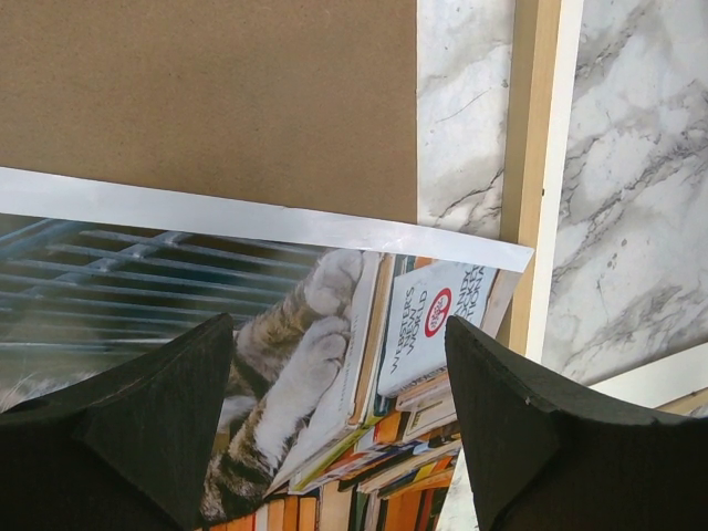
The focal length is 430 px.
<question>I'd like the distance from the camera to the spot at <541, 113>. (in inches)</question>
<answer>9.0 inches</answer>
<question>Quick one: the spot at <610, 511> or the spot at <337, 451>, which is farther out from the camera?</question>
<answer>the spot at <337, 451></answer>
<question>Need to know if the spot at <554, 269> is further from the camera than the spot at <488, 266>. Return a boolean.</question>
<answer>true</answer>
